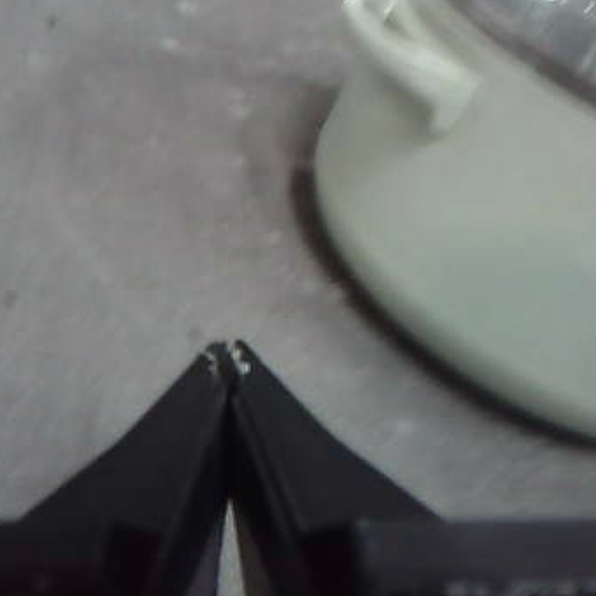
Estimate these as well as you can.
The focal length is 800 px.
How far in front of the tool tip does the pot seen at x=533, y=241 sit along the approach axis, ignoring sideways offset (inches)?
Answer:
I'd say 6.0 inches.
Should the TCP slide left or right to align with the pot seen at x=533, y=241?
Answer:
right
